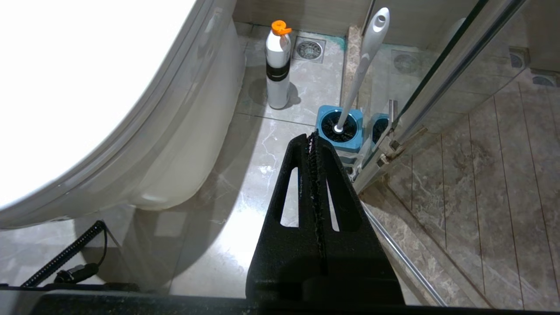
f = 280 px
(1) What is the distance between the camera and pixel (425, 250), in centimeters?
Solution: 59.3 cm
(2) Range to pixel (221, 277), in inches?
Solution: 25.1 in
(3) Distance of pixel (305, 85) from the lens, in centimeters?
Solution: 84.1 cm
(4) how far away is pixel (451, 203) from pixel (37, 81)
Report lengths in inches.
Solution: 30.6 in
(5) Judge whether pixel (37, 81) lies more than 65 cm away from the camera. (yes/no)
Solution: No
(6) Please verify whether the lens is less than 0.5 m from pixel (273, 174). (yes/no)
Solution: No
